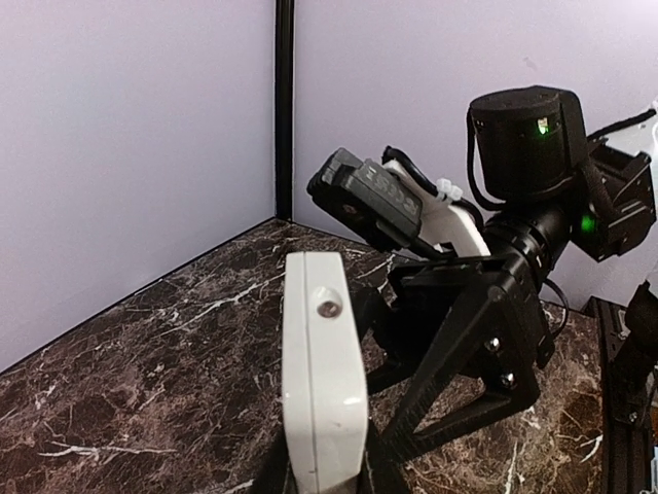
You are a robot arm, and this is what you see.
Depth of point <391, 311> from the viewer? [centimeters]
22.1 centimeters

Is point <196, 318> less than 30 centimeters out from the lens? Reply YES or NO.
NO

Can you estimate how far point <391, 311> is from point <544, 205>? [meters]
0.124 meters

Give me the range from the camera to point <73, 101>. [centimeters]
38.3 centimeters

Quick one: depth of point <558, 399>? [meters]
0.350 meters

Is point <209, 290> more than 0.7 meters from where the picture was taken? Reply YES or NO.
NO

